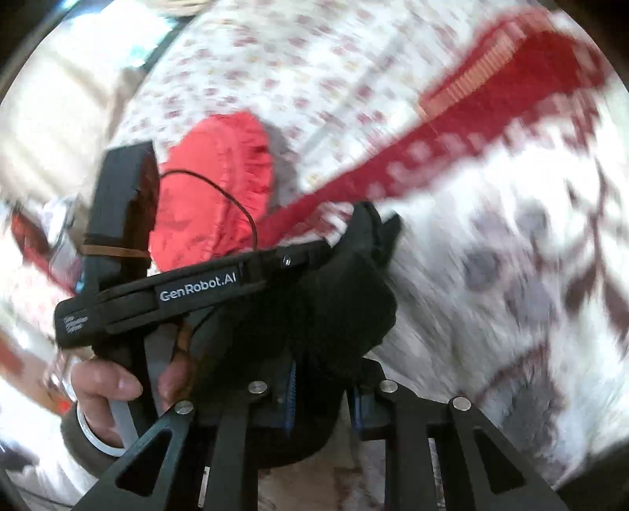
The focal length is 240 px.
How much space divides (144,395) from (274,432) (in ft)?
0.356

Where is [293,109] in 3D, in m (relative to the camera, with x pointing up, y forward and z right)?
(0.317, 0.374, -0.043)

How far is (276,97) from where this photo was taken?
0.380m

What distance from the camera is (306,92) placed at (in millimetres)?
356

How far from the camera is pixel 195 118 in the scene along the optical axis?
0.429m

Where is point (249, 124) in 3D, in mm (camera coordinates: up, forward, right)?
(273, 355, -119)

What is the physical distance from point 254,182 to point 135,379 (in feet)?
1.128

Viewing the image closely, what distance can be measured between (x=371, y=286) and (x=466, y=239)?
6.2cm

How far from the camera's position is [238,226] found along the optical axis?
39.3 cm

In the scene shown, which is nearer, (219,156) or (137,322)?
(137,322)

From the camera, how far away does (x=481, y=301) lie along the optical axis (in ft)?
0.313

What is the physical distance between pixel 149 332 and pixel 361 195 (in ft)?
0.682

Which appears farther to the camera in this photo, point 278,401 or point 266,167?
point 266,167

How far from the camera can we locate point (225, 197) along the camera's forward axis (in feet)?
1.208

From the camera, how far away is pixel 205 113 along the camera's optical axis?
420 millimetres

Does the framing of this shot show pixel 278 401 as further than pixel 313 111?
No

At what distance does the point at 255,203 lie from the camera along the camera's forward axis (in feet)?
1.239

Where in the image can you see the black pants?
[333,298]
